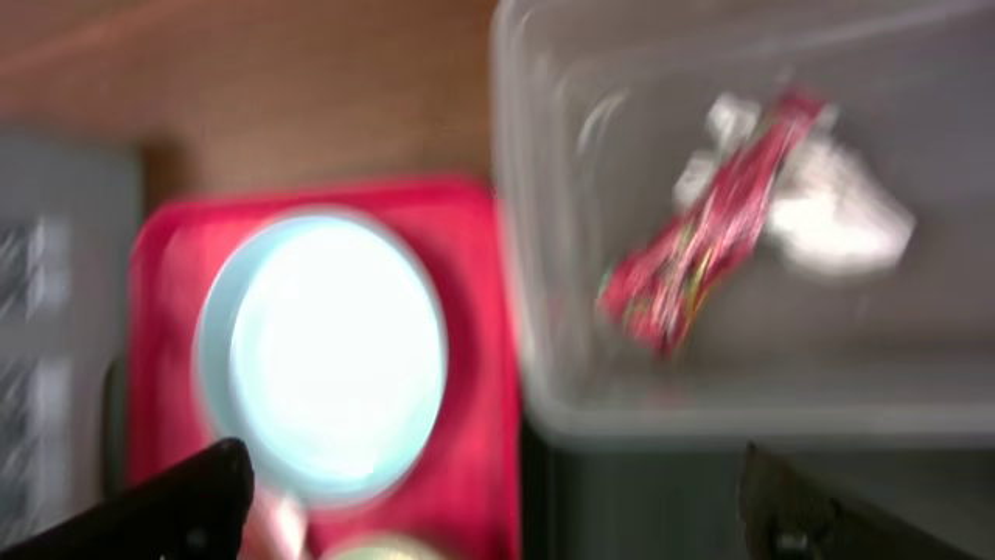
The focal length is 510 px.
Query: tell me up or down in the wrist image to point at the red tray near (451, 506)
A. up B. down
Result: B
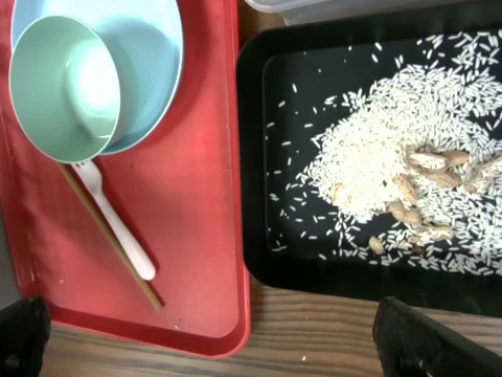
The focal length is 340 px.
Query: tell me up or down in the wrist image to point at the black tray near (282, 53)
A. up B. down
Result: A
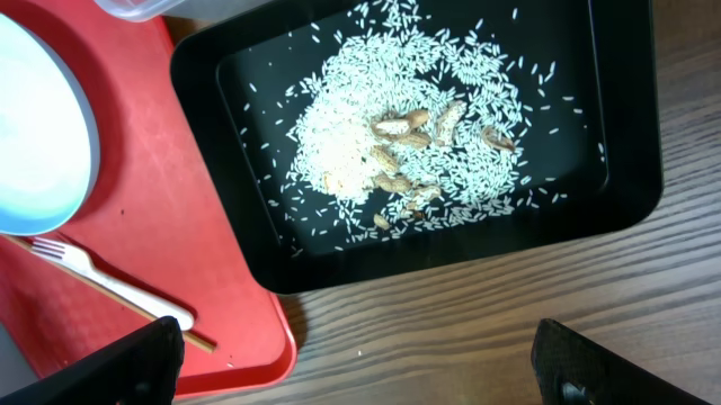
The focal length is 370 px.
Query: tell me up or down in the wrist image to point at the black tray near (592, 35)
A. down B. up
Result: B
